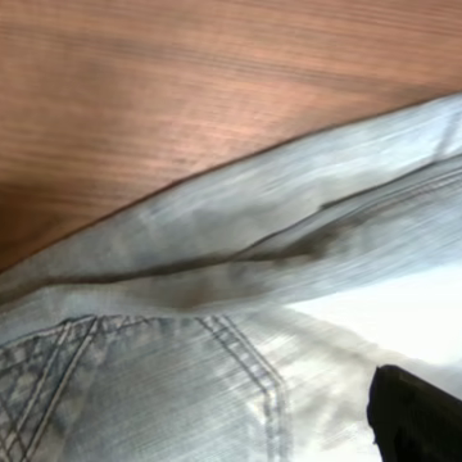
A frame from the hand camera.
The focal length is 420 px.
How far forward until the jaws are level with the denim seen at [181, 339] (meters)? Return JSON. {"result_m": 0.104}
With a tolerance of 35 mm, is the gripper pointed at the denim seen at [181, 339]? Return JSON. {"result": false}
